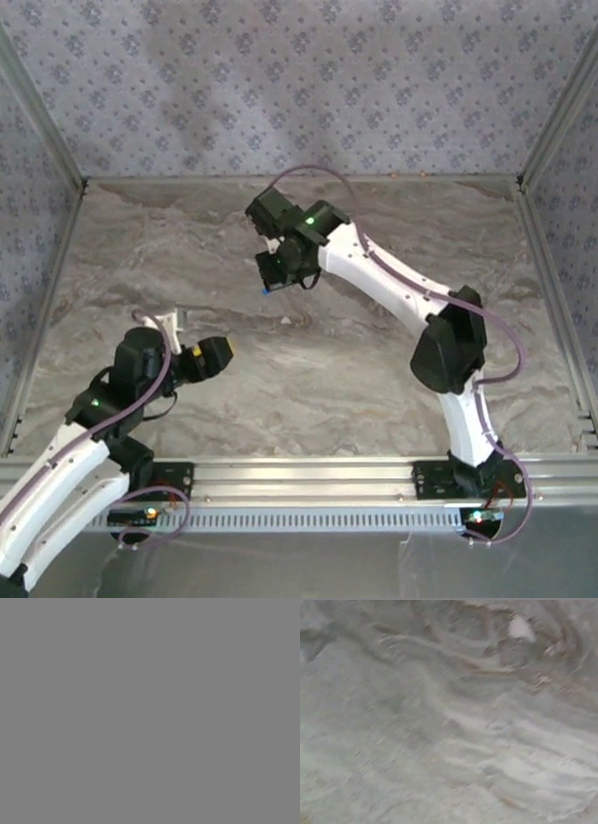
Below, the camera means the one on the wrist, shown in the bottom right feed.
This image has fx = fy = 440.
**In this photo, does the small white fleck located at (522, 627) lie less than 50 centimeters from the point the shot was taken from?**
Yes.

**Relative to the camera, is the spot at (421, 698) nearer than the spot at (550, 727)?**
Yes.

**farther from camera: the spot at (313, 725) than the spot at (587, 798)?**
No.

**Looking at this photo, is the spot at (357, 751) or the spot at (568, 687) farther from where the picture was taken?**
I think the spot at (568, 687).

